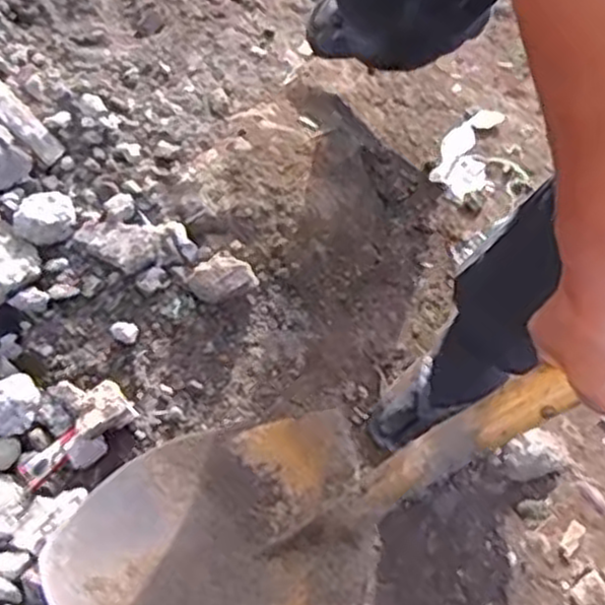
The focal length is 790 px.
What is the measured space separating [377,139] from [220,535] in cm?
59.1

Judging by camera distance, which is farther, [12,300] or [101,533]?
[12,300]

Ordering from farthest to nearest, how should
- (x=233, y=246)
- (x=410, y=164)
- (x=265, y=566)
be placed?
1. (x=410, y=164)
2. (x=233, y=246)
3. (x=265, y=566)

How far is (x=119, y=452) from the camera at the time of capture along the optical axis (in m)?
0.860

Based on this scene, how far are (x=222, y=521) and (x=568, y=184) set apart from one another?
462 millimetres

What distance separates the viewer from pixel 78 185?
3.124ft

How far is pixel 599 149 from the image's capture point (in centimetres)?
38.4

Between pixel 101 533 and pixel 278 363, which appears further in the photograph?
pixel 278 363

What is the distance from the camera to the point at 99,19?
42.21 inches

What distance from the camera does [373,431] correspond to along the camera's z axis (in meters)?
0.901

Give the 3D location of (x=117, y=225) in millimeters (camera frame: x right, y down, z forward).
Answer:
(-221, -92, 934)

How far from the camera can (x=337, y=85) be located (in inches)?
43.28

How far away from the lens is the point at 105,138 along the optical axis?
0.974m

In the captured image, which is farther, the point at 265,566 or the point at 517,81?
the point at 517,81

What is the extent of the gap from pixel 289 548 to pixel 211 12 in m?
0.772

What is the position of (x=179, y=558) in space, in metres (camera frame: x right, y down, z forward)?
(-0.110, 0.227, 0.699)

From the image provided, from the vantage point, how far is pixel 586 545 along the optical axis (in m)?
0.893

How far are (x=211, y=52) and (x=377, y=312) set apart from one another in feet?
1.402

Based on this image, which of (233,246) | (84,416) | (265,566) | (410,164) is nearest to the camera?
(265,566)

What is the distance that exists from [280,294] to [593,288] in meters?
0.521

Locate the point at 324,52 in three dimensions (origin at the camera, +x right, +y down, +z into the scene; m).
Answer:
(0.029, -0.337, 1.056)

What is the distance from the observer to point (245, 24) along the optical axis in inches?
44.12

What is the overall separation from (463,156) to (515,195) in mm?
89
